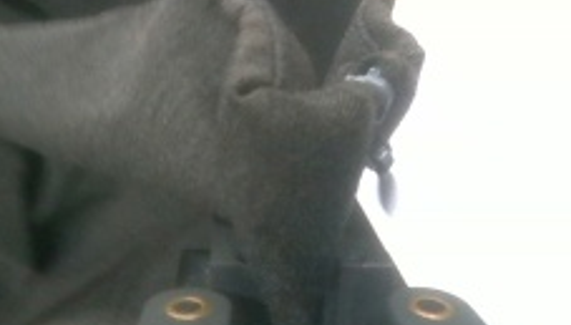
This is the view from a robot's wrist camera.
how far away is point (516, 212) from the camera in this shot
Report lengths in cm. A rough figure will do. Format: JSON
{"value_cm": 26}
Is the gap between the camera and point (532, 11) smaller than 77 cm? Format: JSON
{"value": true}
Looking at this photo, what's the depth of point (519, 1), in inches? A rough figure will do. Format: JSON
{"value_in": 16}
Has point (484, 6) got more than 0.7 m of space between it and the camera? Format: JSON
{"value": false}
